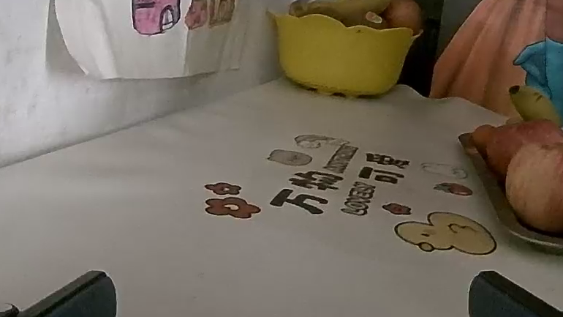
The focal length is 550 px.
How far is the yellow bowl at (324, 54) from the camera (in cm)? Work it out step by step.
True size: about 16.6 cm
Opposite edges: (279, 46), (401, 66)
Apparent size = sqrt((401 - 279)^2 + (66 - 46)^2) = 124 px
Distance = focal length * true size / apparent size = 550 * 16.6 / 124 = 73.6 cm
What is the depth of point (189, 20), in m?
0.51
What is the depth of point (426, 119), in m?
0.67
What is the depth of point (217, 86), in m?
0.62
